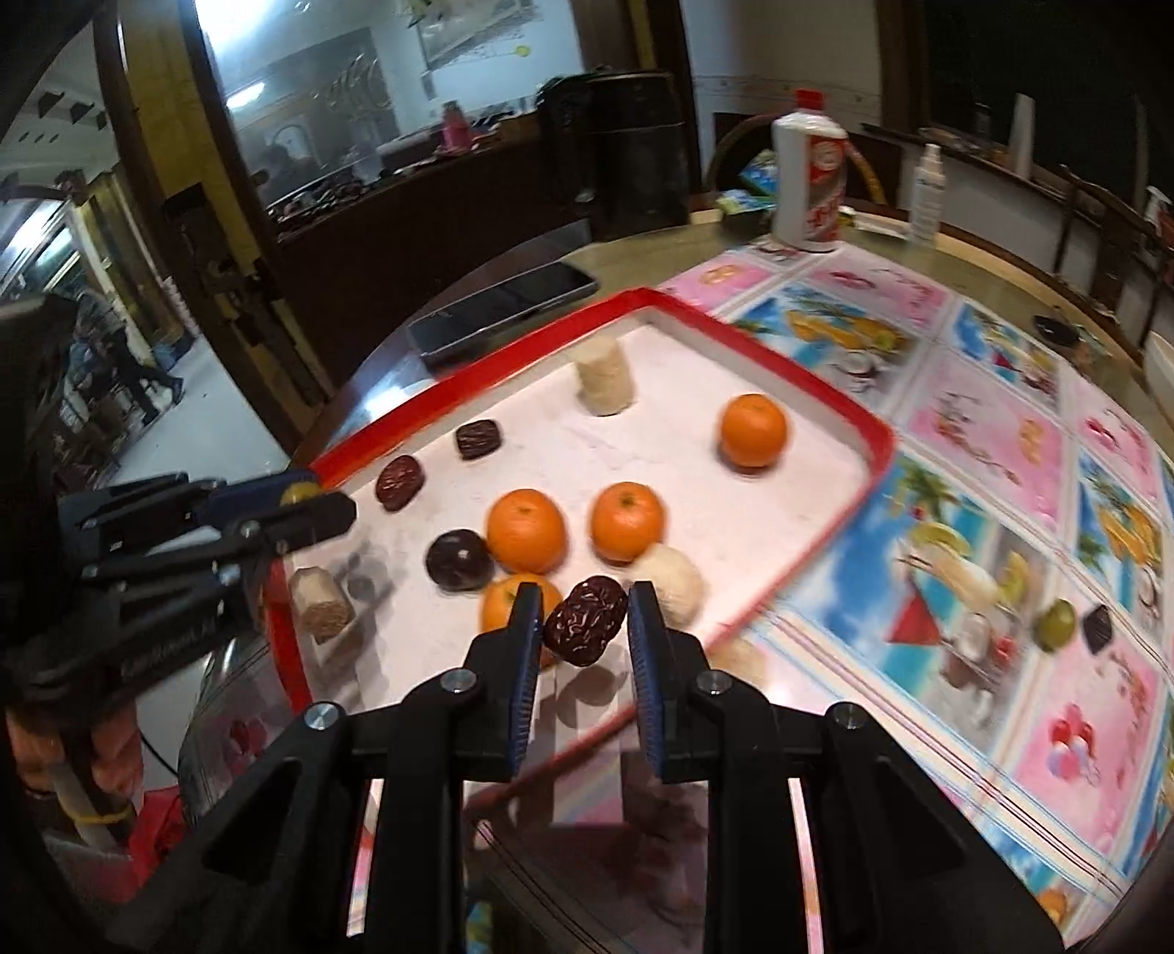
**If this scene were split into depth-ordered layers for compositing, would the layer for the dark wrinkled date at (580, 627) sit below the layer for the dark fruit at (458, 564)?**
no

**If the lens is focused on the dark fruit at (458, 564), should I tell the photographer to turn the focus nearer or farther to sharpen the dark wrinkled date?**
nearer

